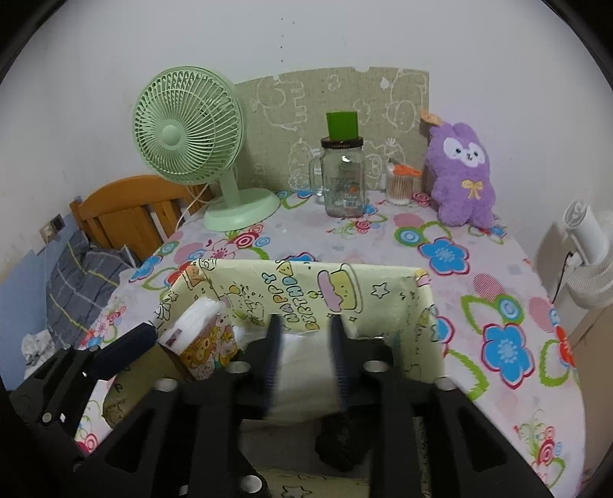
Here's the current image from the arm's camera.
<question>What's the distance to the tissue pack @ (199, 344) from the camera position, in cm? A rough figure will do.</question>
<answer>Around 13 centimetres</answer>
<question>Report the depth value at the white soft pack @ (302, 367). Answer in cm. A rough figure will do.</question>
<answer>Around 20 centimetres</answer>
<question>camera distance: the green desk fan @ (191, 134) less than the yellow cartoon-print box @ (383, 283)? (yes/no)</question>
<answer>No</answer>
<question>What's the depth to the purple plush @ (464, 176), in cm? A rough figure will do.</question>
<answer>Around 32 centimetres</answer>
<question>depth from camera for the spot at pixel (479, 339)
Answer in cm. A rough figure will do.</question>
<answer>Around 19 centimetres</answer>
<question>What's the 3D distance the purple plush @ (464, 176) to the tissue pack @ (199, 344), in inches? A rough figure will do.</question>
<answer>Around 17 inches</answer>
